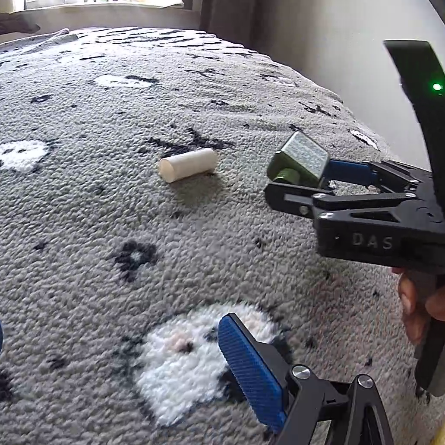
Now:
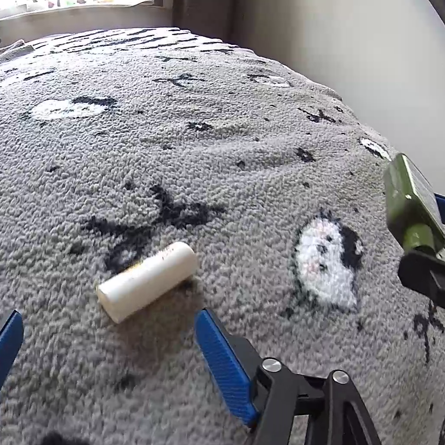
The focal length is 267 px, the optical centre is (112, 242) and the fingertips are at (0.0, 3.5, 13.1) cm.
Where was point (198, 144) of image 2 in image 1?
[217, 112]
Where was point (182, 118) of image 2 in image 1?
[206, 96]
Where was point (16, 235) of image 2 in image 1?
[101, 141]
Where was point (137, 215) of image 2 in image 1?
[179, 139]
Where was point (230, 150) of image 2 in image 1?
[239, 117]
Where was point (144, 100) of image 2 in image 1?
[179, 83]
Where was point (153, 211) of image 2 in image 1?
[188, 139]
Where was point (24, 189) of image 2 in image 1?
[101, 121]
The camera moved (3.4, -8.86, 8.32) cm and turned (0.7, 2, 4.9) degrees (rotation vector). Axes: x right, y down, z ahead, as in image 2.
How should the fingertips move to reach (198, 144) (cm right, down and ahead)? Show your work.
Match in image 1: (217, 112)
Lens distortion: too large to triangulate
Depth by eye ≈ 22.5 cm
Right of the camera ≈ 8.0 cm
Down from the camera ≈ -9.0 cm
From the fingertips = (right, down, depth) − fingertips = (8.0, -9.0, 22.5) − (0.0, 3.5, 13.1) = (8.0, -12.5, 9.4) cm
Is that point where the fingertips would close? no
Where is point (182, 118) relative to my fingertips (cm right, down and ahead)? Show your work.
Match in image 1: (206, 96)
Lens distortion: too large to triangulate
Depth by eye ≈ 26.0 cm
Right of the camera ≈ 7.6 cm
Down from the camera ≈ -13.5 cm
From the fingertips = (right, down, depth) − fingertips = (7.6, -13.5, 26.0) − (0.0, 3.5, 13.1) = (7.6, -17.0, 12.9) cm
Is that point where the fingertips would close? no
